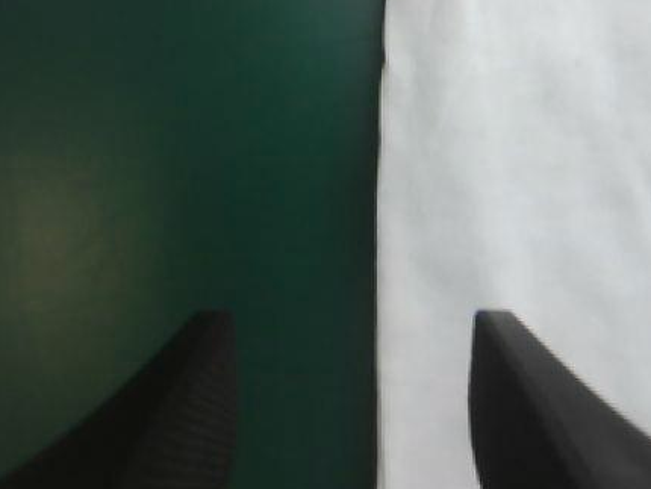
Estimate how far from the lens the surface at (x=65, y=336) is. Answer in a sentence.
As far as I can tell, the surface at (x=65, y=336) is 218 mm from the camera.
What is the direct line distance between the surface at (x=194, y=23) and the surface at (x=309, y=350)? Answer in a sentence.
Measured in 3D, the distance from the surface at (x=194, y=23) to the surface at (x=309, y=350) is 96 mm.
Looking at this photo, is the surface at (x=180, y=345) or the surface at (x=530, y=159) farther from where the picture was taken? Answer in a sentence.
Of the surface at (x=180, y=345) and the surface at (x=530, y=159), the more distant from the viewpoint is the surface at (x=530, y=159).
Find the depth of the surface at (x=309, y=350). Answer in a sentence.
From where the picture was taken, the surface at (x=309, y=350) is about 216 mm away.
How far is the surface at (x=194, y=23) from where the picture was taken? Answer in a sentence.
In this image, the depth of the surface at (x=194, y=23) is roughly 199 mm.
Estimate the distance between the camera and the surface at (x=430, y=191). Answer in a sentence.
Looking through the camera, the surface at (x=430, y=191) is about 203 mm away.
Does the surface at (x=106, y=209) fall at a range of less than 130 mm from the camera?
nope
